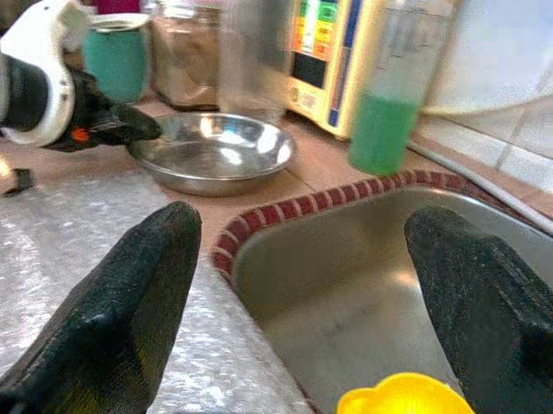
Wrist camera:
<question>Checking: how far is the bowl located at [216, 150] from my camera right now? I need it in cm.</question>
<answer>I'd say 37.1 centimeters.</answer>
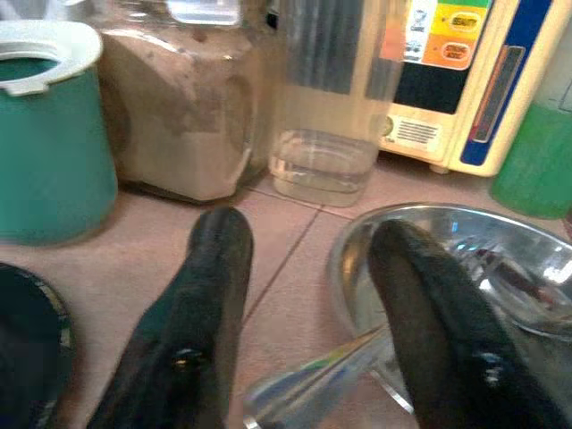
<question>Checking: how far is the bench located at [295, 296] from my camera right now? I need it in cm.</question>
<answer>I'd say 19.7 centimeters.</answer>
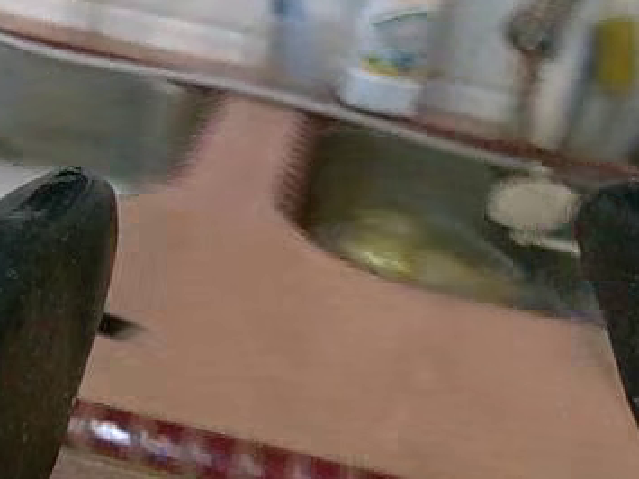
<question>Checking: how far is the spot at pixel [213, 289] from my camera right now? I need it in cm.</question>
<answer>I'd say 35.8 centimeters.</answer>
